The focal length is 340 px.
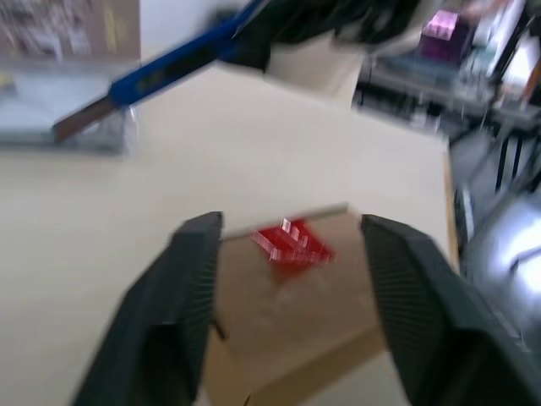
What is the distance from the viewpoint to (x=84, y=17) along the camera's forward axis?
1.712 feet

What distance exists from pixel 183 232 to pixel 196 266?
14mm

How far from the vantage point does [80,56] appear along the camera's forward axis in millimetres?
546

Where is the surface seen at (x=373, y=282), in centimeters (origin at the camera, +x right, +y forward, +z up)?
(3.1, 9.6, -2.3)

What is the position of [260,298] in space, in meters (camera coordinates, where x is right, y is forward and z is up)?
(-0.004, 0.181, -0.051)

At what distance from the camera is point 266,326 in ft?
0.545

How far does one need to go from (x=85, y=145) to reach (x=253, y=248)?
25.8cm

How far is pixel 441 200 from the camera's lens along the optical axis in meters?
0.458

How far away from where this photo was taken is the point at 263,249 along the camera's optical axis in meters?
0.210

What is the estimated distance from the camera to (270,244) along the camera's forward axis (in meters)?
0.212

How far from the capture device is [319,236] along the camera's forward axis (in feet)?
0.759

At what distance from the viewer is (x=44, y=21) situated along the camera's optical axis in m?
0.509

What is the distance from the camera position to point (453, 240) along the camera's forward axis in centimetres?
38.2

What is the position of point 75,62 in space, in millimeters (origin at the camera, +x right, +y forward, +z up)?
(-323, 549, 238)

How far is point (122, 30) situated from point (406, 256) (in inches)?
24.53
